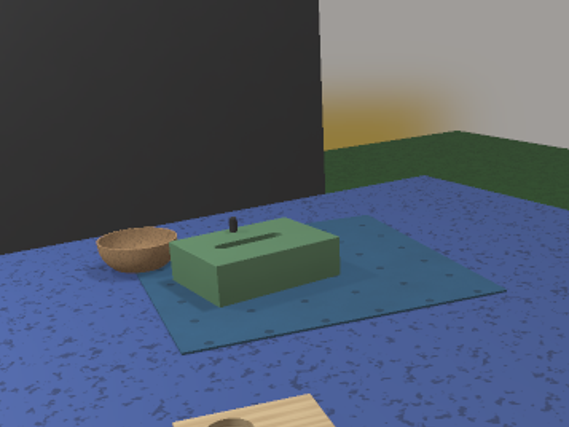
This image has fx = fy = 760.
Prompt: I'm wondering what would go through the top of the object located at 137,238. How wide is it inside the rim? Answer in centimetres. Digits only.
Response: 7

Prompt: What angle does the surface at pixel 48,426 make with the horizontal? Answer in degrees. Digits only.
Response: 0

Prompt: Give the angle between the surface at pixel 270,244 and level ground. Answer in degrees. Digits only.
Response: 2

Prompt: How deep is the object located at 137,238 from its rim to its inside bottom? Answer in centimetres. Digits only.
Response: 2

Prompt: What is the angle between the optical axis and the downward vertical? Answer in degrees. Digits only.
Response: 75

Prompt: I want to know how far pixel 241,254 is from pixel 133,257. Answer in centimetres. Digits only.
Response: 12

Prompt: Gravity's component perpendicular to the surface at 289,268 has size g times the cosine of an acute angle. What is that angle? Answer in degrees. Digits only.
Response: 90

